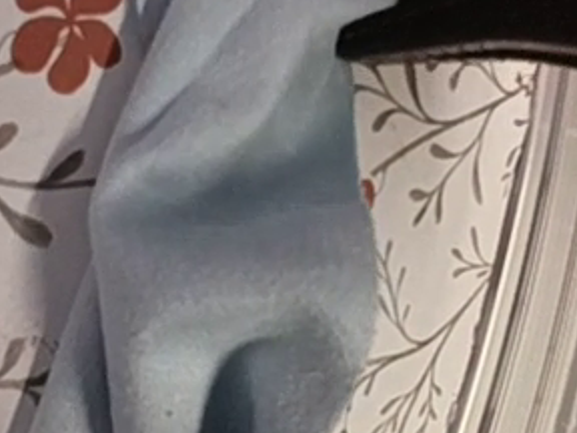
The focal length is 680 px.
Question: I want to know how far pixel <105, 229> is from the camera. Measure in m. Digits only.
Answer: 0.087

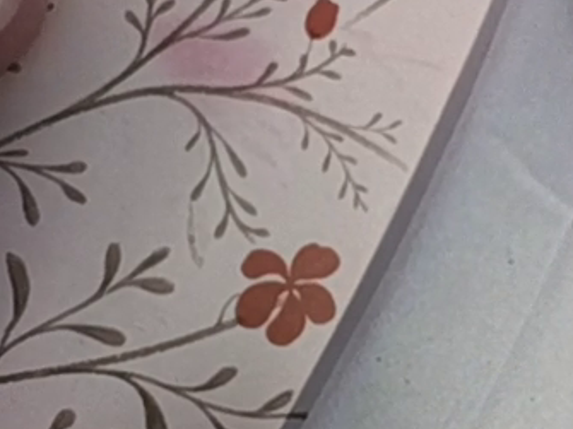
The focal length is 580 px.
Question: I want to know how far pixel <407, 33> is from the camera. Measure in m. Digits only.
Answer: 0.101

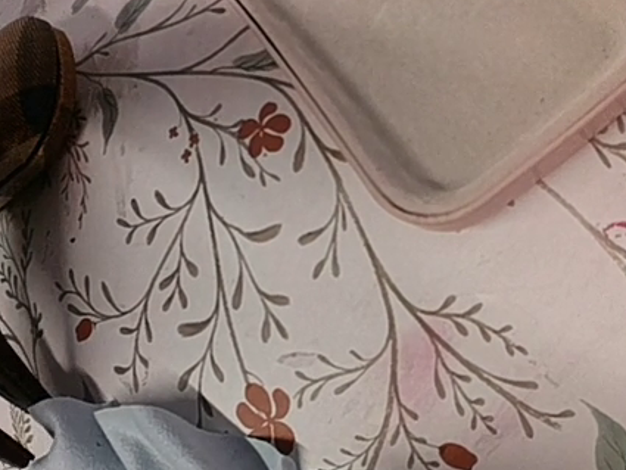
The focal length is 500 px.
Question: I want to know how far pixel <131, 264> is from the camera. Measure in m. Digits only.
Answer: 0.148

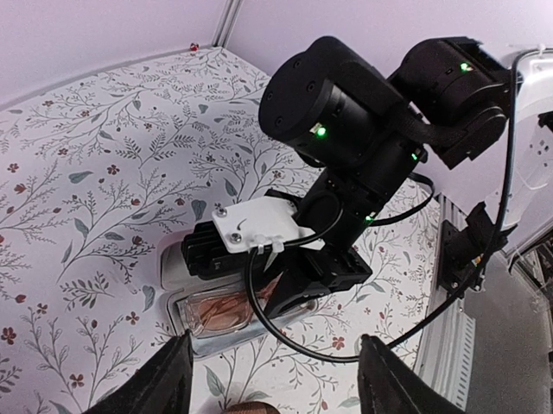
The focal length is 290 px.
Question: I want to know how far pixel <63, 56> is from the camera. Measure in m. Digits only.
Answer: 0.388

